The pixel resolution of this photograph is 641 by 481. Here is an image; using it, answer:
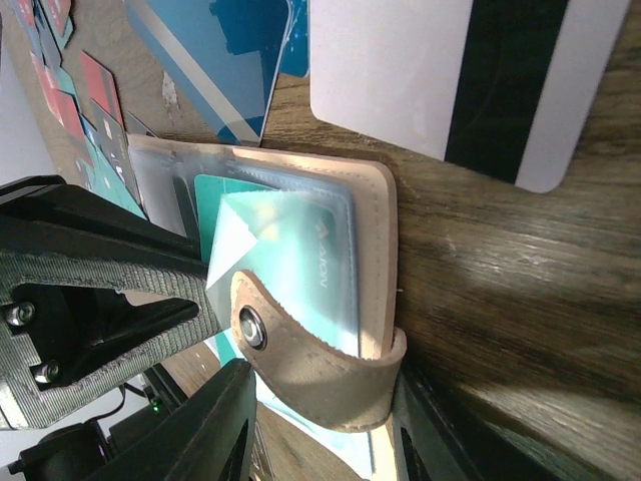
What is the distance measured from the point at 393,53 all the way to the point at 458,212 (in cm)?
3.0

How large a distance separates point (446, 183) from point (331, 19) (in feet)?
0.13

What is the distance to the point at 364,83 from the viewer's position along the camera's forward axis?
0.07m

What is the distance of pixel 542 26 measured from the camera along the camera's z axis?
0.05 metres

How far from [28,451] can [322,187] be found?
1.452ft

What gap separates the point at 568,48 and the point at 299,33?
5.3 centimetres

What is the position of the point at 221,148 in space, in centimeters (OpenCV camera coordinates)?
(-3.1, -2.9, 12.4)

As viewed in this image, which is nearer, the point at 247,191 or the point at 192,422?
the point at 192,422

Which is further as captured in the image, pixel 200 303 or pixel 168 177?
pixel 168 177

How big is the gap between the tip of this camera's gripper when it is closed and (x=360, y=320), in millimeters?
18

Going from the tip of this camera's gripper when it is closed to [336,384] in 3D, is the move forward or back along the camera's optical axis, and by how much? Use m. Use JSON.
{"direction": "back", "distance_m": 0.018}

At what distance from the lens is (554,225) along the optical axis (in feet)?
0.19

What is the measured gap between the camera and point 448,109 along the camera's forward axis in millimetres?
63

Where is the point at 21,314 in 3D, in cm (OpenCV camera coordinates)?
(-8.7, 2.2, 11.3)

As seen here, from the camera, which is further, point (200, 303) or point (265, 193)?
point (200, 303)

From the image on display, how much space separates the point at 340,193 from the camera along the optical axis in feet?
0.28

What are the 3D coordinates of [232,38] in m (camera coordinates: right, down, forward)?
(-0.022, -0.052, 0.100)

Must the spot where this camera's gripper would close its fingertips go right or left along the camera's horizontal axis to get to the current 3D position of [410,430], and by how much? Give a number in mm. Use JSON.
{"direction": "right", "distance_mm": 18}

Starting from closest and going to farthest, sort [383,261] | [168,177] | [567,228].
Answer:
[567,228], [383,261], [168,177]

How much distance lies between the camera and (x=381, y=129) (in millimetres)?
75

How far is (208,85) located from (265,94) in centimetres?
3.1

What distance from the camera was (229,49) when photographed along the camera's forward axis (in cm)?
10.3

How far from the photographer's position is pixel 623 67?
1.76 inches

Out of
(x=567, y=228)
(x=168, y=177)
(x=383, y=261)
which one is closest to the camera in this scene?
(x=567, y=228)

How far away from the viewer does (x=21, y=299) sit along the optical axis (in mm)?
110

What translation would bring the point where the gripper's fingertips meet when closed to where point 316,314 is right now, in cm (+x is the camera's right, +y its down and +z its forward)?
(-0.2, -1.5, 0.7)

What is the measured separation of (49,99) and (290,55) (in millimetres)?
386
